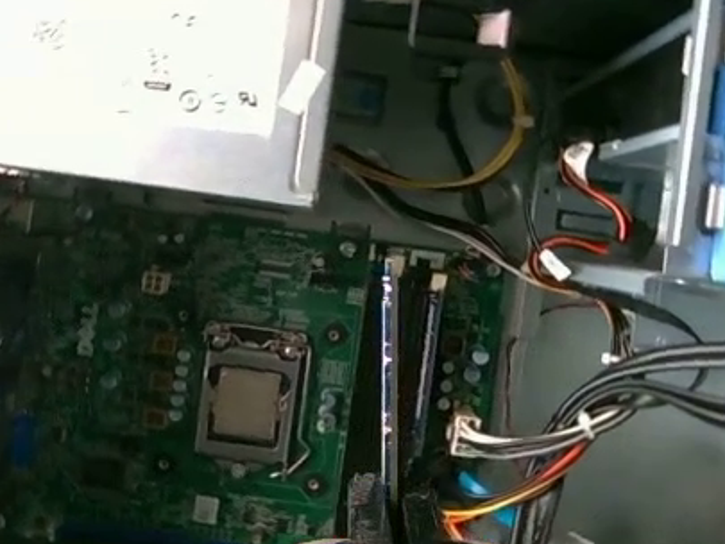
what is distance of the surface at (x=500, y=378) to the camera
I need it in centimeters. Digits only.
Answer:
36.9
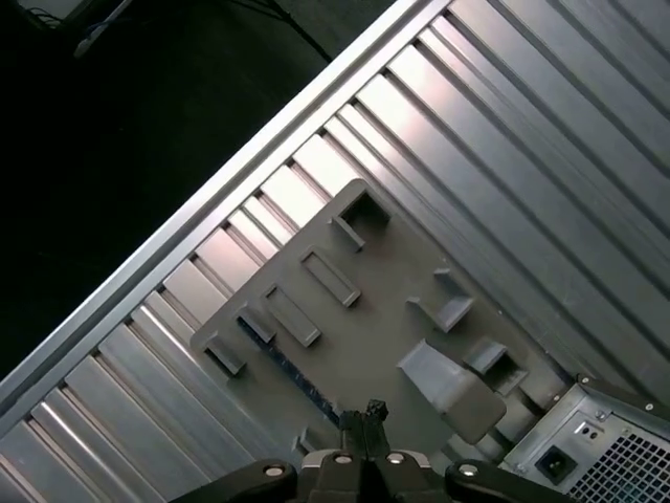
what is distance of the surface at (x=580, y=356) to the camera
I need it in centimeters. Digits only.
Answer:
36.4
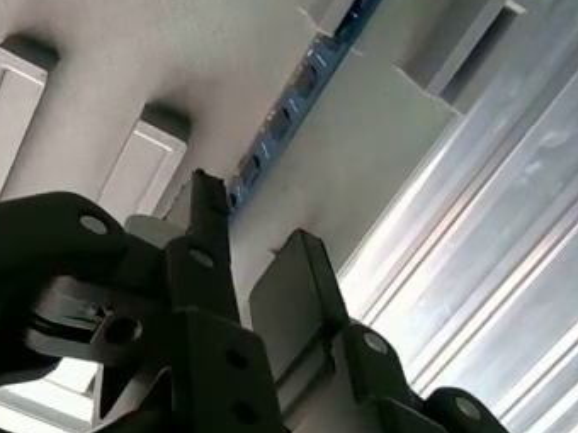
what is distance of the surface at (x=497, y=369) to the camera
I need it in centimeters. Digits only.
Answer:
28.9
